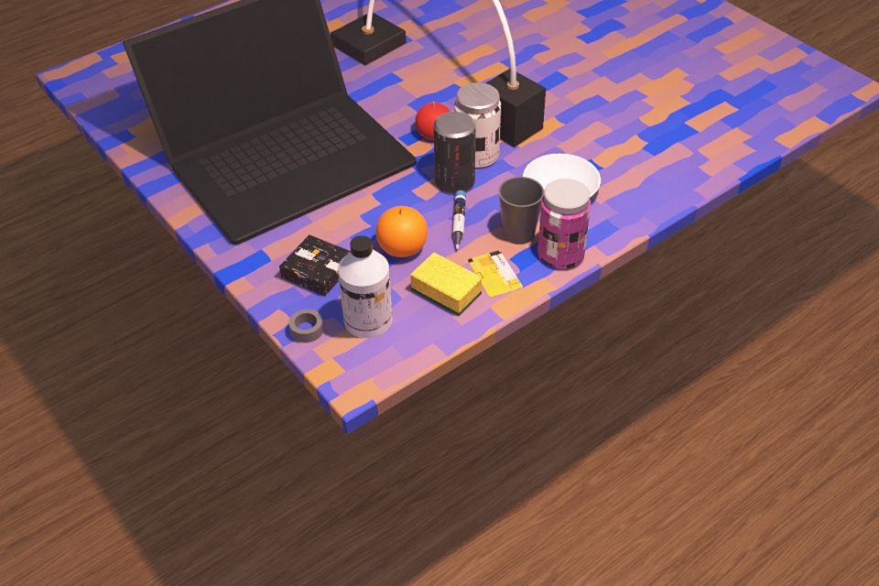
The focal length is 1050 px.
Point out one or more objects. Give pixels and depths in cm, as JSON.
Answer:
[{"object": "box", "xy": [314, 265], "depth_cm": 156.0}, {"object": "jar", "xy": [564, 223], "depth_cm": 151.1}]

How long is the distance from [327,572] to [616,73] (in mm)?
1082

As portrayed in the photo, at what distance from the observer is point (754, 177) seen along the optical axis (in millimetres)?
1741

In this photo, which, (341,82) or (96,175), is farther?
(96,175)

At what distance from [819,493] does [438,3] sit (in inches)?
49.01

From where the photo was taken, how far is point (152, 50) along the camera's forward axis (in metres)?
1.685

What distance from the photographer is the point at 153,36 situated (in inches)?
66.14

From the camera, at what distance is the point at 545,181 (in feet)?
5.638

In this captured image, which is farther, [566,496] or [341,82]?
[566,496]

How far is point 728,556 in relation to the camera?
2.008 meters

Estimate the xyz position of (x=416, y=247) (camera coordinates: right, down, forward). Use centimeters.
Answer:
(-3.5, -6.8, 157.3)

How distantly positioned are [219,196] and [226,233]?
9.1cm

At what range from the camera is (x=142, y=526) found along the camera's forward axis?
6.788ft

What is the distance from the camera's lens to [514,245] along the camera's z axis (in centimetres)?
162.1

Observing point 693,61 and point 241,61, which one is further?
point 693,61

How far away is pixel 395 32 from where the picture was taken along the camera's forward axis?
1981 millimetres

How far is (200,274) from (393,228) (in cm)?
112.2

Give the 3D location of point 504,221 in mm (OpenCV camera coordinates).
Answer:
(98, -110, 1600)
